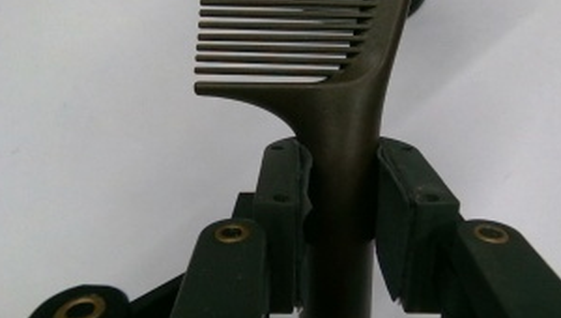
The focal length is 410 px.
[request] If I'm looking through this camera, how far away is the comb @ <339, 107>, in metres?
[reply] Approximately 0.09m
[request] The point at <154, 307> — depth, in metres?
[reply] Approximately 0.07m
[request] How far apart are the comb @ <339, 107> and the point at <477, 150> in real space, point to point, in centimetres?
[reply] Approximately 12cm
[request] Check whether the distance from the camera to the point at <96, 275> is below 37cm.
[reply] Yes
